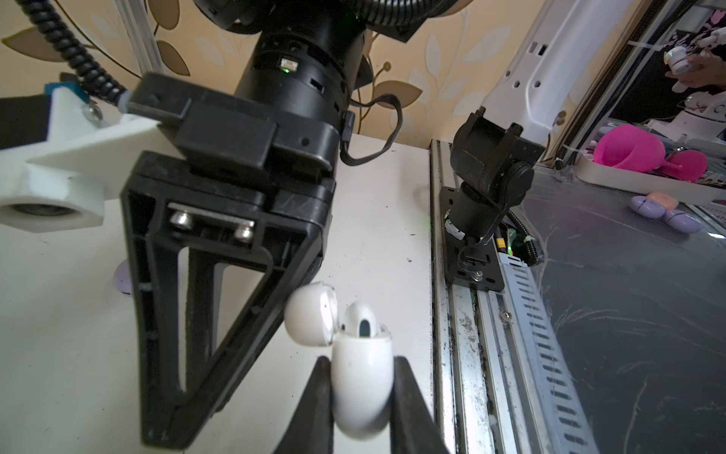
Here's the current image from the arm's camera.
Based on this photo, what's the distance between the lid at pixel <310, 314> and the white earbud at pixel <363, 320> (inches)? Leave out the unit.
0.7

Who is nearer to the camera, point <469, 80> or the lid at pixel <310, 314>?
lid at pixel <310, 314>

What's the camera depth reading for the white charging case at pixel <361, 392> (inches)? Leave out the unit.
2.9

